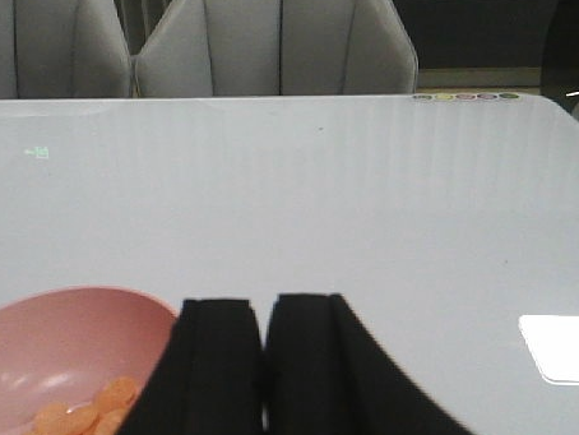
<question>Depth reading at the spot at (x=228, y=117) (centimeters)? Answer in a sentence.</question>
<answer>The camera sees the spot at (x=228, y=117) at a depth of 78.6 cm.</answer>
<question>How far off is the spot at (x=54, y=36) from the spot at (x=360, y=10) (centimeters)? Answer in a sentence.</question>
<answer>The Euclidean distance from the spot at (x=360, y=10) to the spot at (x=54, y=36) measures 55.4 cm.</answer>
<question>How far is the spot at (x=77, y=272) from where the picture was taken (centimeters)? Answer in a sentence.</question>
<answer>The spot at (x=77, y=272) appears at a camera distance of 48.0 cm.</answer>
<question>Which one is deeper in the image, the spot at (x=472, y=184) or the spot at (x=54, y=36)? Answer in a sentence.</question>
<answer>Of the pair the spot at (x=54, y=36) and the spot at (x=472, y=184), the one farther out is the spot at (x=54, y=36).</answer>
